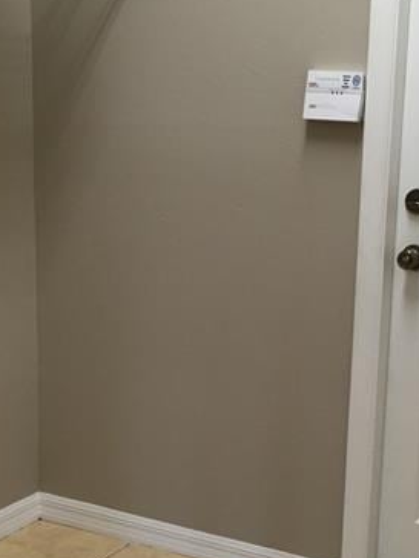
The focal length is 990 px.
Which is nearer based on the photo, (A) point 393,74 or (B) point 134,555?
(A) point 393,74

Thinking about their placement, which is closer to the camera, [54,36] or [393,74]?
[393,74]

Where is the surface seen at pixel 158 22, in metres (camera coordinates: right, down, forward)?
(-0.14, -0.70, 2.77)

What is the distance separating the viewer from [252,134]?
267cm

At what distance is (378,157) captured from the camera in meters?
2.49

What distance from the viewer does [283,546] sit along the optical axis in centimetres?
275

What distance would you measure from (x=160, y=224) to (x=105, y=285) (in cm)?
28

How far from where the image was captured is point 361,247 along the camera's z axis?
254 centimetres

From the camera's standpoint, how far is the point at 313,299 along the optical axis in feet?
8.65

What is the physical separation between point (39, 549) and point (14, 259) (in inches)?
34.4

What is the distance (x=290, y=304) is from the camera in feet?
8.76

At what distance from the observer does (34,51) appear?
2.99m

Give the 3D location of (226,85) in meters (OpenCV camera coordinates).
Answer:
(0.05, -0.52, 2.69)

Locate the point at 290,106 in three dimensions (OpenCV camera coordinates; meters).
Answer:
(0.21, -0.45, 2.60)

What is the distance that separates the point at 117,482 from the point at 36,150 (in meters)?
1.03

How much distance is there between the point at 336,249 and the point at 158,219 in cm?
55

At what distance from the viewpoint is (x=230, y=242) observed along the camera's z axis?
2.74m

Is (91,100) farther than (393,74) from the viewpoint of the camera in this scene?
Yes

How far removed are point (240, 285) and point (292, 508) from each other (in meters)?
0.64

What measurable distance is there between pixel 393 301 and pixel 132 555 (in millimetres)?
1102

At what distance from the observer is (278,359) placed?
2707 mm
